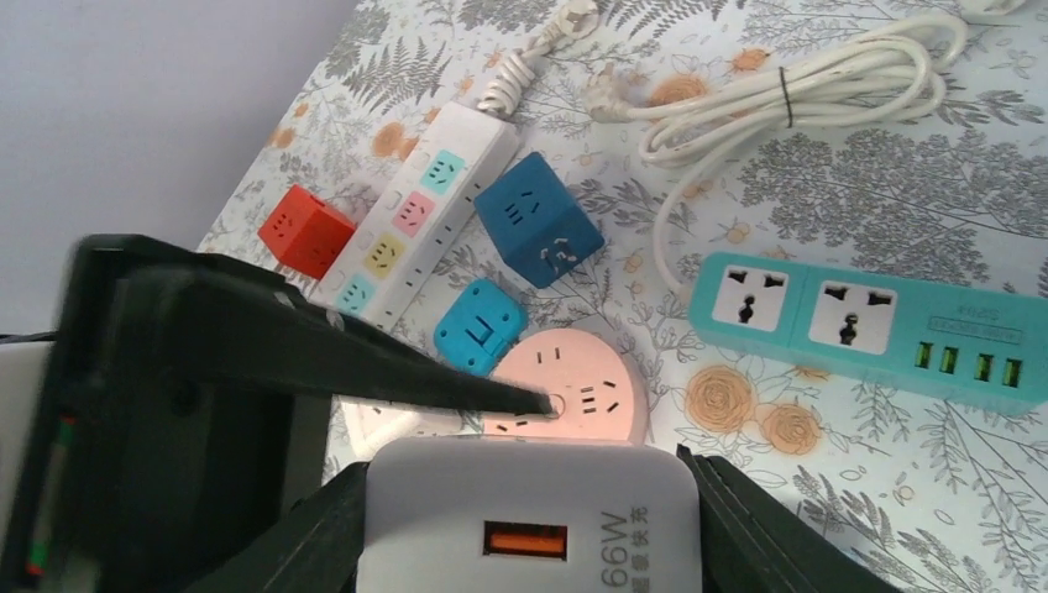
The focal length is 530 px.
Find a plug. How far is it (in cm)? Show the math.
Location: (540, 227)
Endpoints: (501, 178), (569, 269)
Apparent span = √((569 − 501)² + (269 − 178)²) = 114 px
Actual span ≈ 7.8 cm
Distance from the camera = focal length × actual span / apparent span = 530 × 7.8 / 114 = 36.3 cm
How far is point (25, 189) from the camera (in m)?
0.55
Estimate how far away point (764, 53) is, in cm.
37.0
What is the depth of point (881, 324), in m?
0.26
